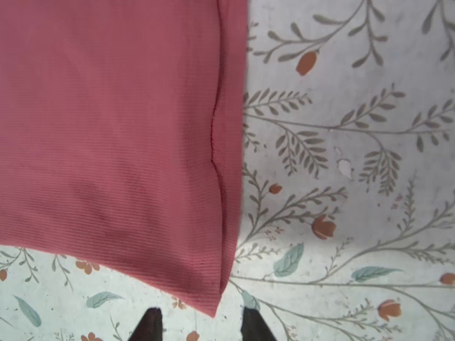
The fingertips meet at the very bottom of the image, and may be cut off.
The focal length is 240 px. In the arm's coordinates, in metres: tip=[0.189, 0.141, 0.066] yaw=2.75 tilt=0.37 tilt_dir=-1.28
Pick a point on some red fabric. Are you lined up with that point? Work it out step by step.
Red fabric: pixel (48, 93)
Going straight down, the gripper lands at: (219, 263)
Offset right in the picture ~ -0.100 m
Offset up in the picture ~ 0.090 m
Picture right, in the arm's axes = (cos(yaw), sin(yaw)) = (cos(2.75), sin(2.75)) = (-0.924, 0.382)
Picture up, in the arm's axes = (-sin(yaw), cos(yaw)) = (-0.382, -0.924)
Move = offset right * picture right + offset up * picture up = -0.100 * (-0.924, 0.382) + 0.090 * (-0.382, -0.924) = (0.058, -0.121) m
Target = tip + move = (0.189, 0.141) + (0.058, -0.121) = (0.247, 0.020) m
Distance to move = sqrt(0.058**2 + (-0.121)**2) = 0.134 m
Lined up (within 0.02 m)? 0.134 >= 0.02, so no
